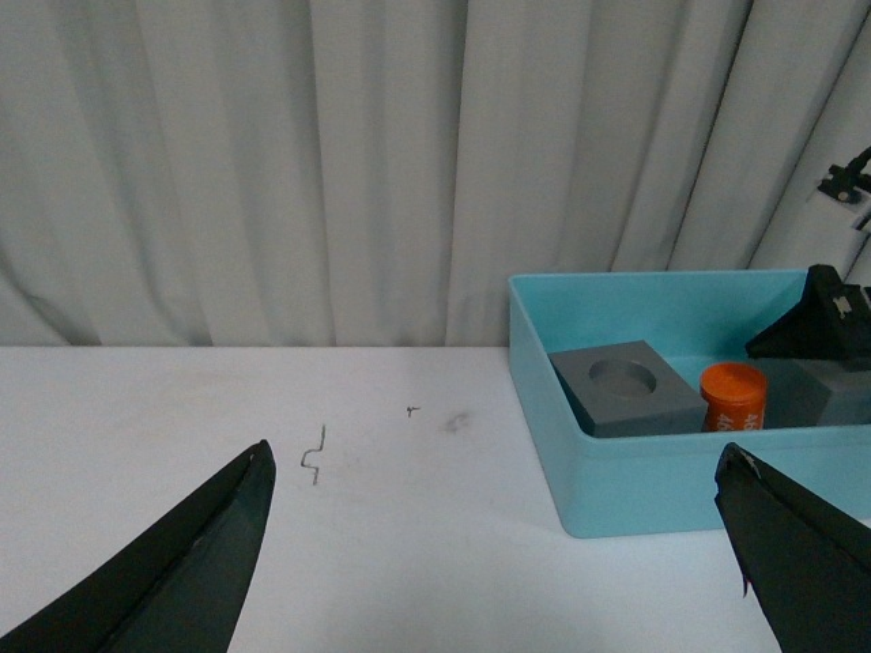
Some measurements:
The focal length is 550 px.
Input: The blue box at pixel (640, 497): lateral and vertical shift needed to align the TCP (centimeters)? Digits only. Positive means right and down.
Output: (+12.9, +20.7)
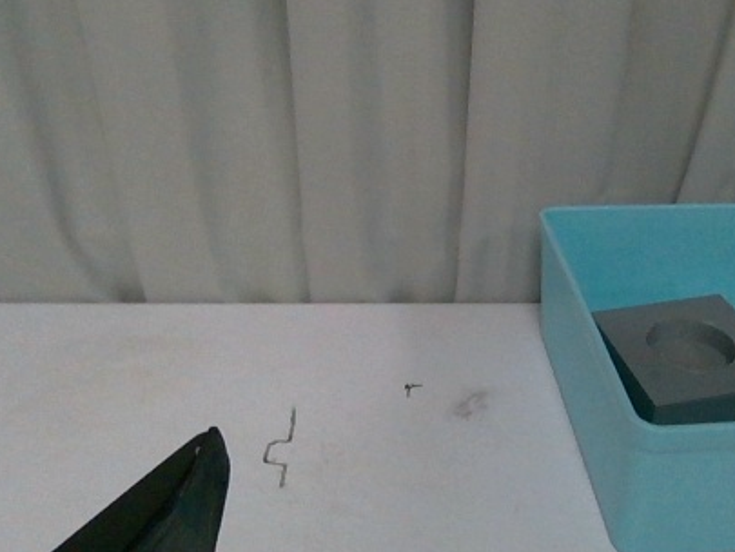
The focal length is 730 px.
Input: The blue box at pixel (643, 476): lateral and vertical shift needed to align the TCP (centimeters)? Digits only. Use signs: + is right and down.
Output: (+8.9, +18.5)
